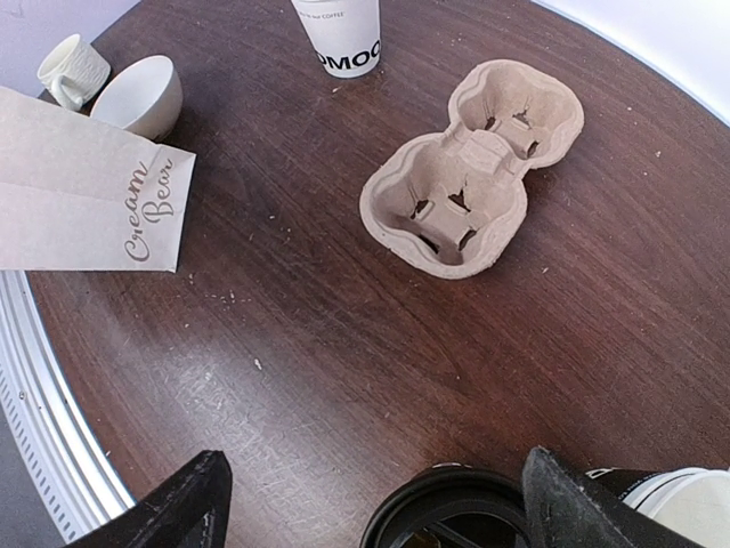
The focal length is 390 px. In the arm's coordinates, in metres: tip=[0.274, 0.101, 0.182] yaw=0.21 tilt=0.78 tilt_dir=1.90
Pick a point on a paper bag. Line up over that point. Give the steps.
Paper bag: pixel (95, 194)
Spot straight below the gripper: (406, 437)
Gap right in the picture: about -0.232 m
Gap up in the picture: about 0.168 m
Picture right, in the arm's axes = (cos(yaw), sin(yaw)) = (cos(0.21), sin(0.21)) = (0.978, 0.208)
Picture up, in the arm's axes = (-sin(yaw), cos(yaw)) = (-0.208, 0.978)
Move = gap right * picture right + gap up * picture up = -0.232 * (0.978, 0.208) + 0.168 * (-0.208, 0.978) = (-0.262, 0.116) m
Target = tip + move = (0.274, 0.101) + (-0.262, 0.116) = (0.012, 0.217) m
Length of the move = sqrt((-0.262)^2 + 0.116^2) = 0.287 m
Already lined up (within 0.02 m)? 0.287 >= 0.02, so no
